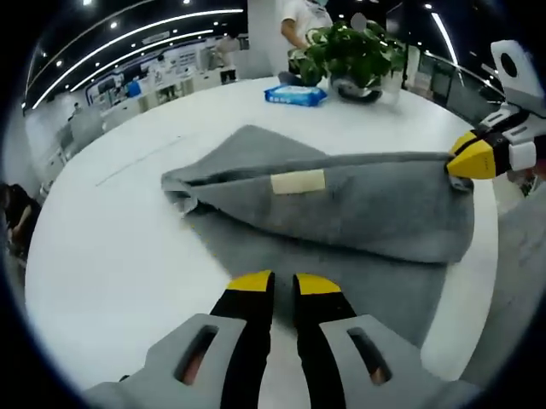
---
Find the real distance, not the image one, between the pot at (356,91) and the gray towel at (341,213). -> 0.501 m
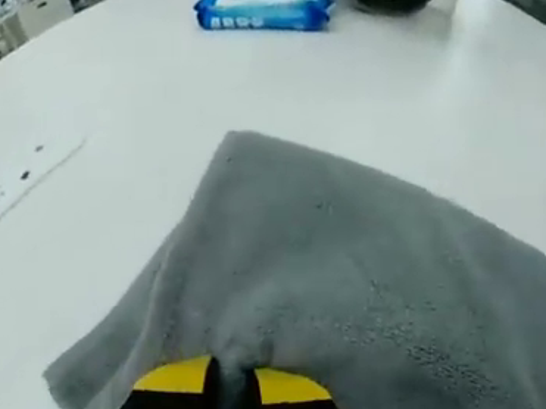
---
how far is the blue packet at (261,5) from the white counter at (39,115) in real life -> 0.286 m
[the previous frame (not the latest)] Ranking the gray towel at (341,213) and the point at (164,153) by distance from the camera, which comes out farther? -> the point at (164,153)
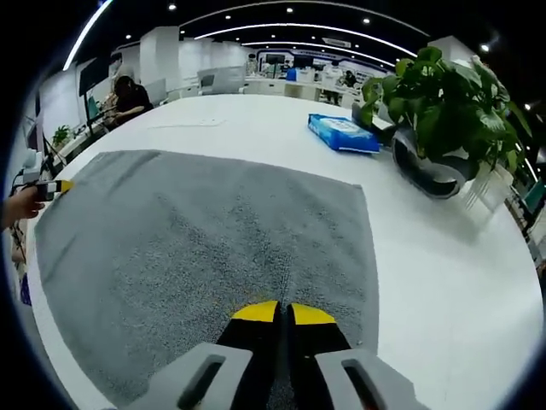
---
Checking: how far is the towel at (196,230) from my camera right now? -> 0.147 m
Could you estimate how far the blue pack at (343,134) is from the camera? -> 0.296 m
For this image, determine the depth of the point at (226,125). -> 0.385 m
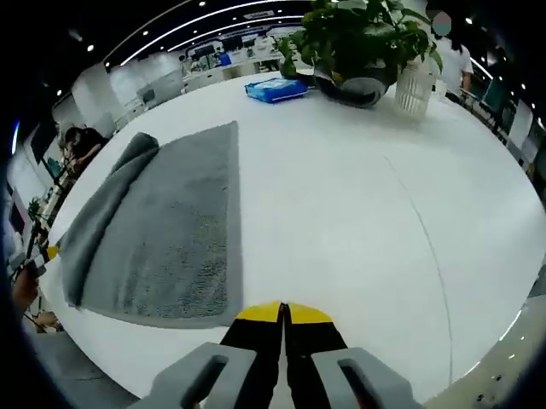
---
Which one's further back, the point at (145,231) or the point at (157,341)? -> the point at (145,231)
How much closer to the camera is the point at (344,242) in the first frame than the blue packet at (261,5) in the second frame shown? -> 0.195 m
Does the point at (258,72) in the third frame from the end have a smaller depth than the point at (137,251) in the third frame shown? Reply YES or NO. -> NO
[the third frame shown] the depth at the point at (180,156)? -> 0.245 m
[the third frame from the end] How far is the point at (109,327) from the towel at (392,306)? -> 0.123 m
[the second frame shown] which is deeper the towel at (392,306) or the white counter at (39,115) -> the white counter
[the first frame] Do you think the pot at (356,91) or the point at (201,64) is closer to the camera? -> the pot at (356,91)
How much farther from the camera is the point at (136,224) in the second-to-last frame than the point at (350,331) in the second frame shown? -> 0.030 m
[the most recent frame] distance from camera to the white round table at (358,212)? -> 0.157 m
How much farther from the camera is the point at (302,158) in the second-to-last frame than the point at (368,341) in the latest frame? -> 0.180 m
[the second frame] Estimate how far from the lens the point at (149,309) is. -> 0.118 m
